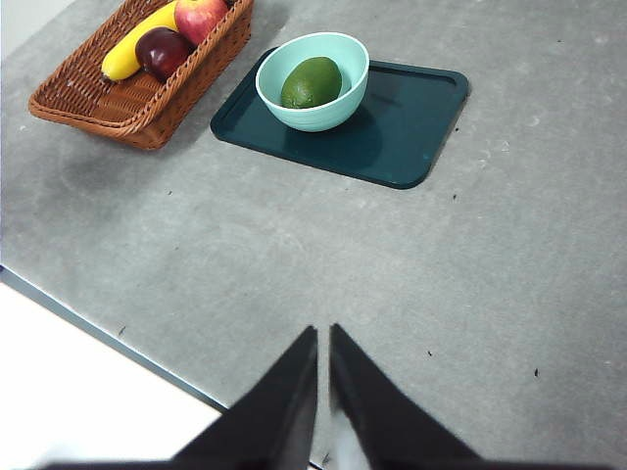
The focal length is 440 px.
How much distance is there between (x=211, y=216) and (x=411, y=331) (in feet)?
0.769

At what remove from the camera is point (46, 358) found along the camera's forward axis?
1.331ft

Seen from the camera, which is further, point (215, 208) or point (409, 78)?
point (409, 78)

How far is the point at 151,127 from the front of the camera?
49.1cm

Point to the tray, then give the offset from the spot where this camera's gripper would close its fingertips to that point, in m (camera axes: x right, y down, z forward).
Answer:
(411, 137), offset (0.092, -0.129, 0.331)

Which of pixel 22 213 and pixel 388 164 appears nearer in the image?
pixel 388 164

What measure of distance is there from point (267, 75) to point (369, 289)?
0.825 feet

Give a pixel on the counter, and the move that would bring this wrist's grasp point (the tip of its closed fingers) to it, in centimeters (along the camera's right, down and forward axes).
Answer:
(294, 255), offset (-2.6, -1.0, 28.9)

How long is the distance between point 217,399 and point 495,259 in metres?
0.253

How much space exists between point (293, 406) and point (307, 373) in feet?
0.045

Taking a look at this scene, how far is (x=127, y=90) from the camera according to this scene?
0.588 metres

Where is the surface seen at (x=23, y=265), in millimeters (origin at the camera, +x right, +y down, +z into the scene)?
(-318, 34, 473)

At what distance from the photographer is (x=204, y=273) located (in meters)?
0.421

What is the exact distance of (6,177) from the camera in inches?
22.03

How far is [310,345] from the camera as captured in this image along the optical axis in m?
0.108

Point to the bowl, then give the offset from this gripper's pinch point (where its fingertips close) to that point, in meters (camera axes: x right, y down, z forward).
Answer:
[324,117], offset (0.002, -0.145, 0.312)

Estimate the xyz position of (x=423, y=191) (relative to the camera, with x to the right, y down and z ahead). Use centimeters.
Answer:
(9.8, -4.0, 42.1)

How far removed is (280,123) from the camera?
50.8cm

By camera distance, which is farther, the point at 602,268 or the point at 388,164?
the point at 388,164

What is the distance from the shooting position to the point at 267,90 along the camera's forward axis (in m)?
0.461
